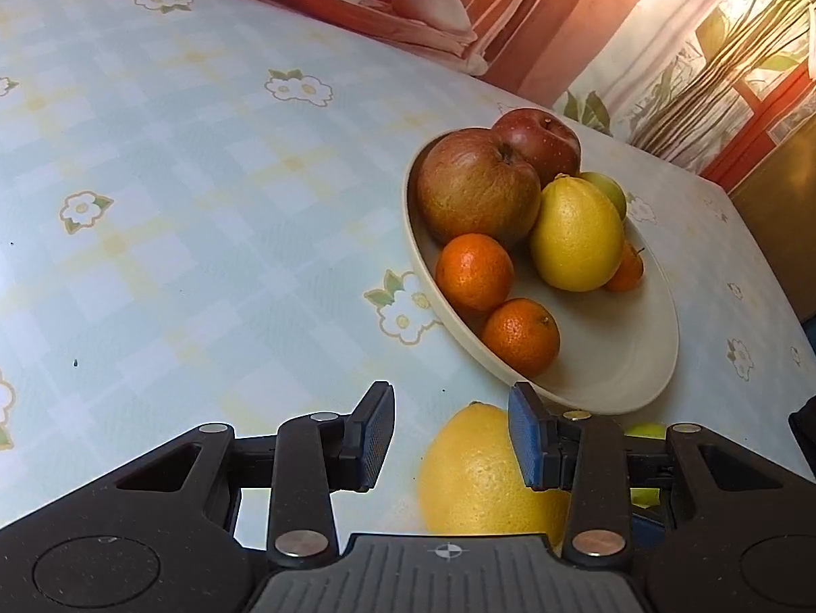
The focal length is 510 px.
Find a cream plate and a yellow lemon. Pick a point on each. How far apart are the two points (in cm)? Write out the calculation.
Cream plate: at (615, 361), depth ≈ 28.3 cm
Yellow lemon: at (578, 236), depth ≈ 25.7 cm
Offset across the image ≈ 7.7 cm
Depth offset = 28.3 − 25.7 = 2.6 cm
Distance = √(offset across the image² + depth offset²) = √(7.7² + 2.6²) = 8.1 cm
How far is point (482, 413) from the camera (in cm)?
16.0
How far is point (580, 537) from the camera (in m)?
0.062
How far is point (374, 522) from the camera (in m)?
0.172
